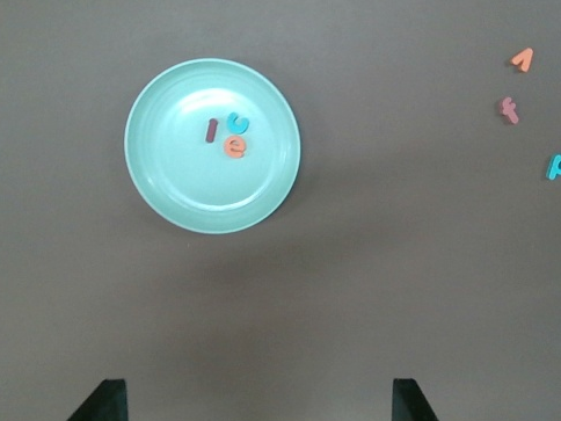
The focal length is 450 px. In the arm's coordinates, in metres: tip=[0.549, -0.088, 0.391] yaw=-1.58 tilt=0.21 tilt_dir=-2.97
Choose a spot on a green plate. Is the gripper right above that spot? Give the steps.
Green plate: pixel (208, 190)
Where the gripper would land: (268, 177)
Offset right in the picture ~ -0.072 m
Offset up in the picture ~ -0.014 m
Picture right, in the arm's axes = (cos(yaw), sin(yaw)) = (cos(-1.58), sin(-1.58)) = (-0.009, -1.000)
Picture up, in the arm's axes = (-sin(yaw), cos(yaw)) = (1.000, -0.009)
Move = offset right * picture right + offset up * picture up = -0.072 * (-0.009, -1.000) + (-0.014) * (1.000, -0.009) = (-0.013, 0.072) m
Goal = tip + move = (0.549, -0.088) + (-0.013, 0.072) = (0.536, -0.016) m
Length of the move = sqrt((-0.013)**2 + 0.072**2) = 0.073 m
Lined up (within 0.02 m)? 0.073 >= 0.02, so no
